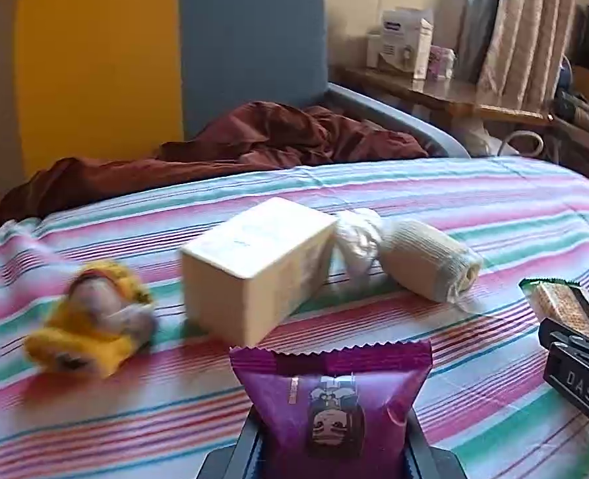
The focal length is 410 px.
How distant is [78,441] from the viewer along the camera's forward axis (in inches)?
6.25

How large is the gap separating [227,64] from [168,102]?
158 millimetres

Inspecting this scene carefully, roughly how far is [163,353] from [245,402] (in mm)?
59

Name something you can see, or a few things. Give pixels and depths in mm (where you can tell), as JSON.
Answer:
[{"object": "rolled grey sock", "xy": [429, 259], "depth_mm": 259}, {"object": "yellow toy", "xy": [96, 322], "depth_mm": 177}, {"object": "purple snack packet", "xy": [334, 414], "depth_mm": 89}, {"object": "crumpled clear bag", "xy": [357, 243]}, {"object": "cream box", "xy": [254, 269], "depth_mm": 206}, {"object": "striped bed cover", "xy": [10, 441], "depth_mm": 152}]

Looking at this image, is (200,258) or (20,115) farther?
(20,115)

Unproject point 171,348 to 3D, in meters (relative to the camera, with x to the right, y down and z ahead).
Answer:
(-0.072, 0.060, 0.219)

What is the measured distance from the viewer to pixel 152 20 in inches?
30.36

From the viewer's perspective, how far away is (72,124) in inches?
30.19

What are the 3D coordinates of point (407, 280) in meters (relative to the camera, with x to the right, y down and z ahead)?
(0.078, 0.028, 0.271)

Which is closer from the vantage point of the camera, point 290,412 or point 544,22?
point 290,412

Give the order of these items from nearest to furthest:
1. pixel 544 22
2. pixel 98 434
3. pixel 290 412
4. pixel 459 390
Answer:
pixel 290 412 → pixel 98 434 → pixel 459 390 → pixel 544 22

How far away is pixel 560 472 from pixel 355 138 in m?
0.627

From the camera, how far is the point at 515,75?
4.568 feet

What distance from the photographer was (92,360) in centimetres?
17.0

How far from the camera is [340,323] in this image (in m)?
0.249

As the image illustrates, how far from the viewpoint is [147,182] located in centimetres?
42.2

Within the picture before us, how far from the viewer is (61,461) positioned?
0.147 metres

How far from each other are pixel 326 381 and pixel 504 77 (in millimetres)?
1707
